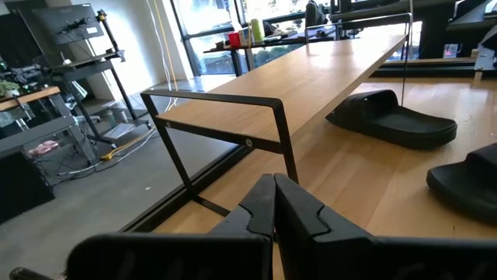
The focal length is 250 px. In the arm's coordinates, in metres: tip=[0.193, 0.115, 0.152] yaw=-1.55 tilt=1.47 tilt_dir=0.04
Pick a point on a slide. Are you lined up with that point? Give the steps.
Slide: pixel (370, 113)
Going straight down, the gripper lands: below the image
Offset right in the image: about 0.191 m
Offset up in the image: about 0.357 m
Image right, in the arm's axes = (cos(yaw), sin(yaw)) = (cos(-1.55), sin(-1.55)) = (0.021, -1.000)
Image up, in the arm's axes = (-sin(yaw), cos(yaw)) = (1.000, 0.021)
Move = offset right * image right + offset up * image up = 0.191 * (0.021, -1.000) + 0.357 * (1.000, 0.021) = (0.361, -0.184) m
Goal = tip + move = (0.193, 0.115) + (0.361, -0.184) = (0.554, -0.069) m
Length of the move = sqrt(0.361^2 + (-0.184)^2) = 0.405 m
Lined up (within 0.02 m)? 0.405 >= 0.02, so no
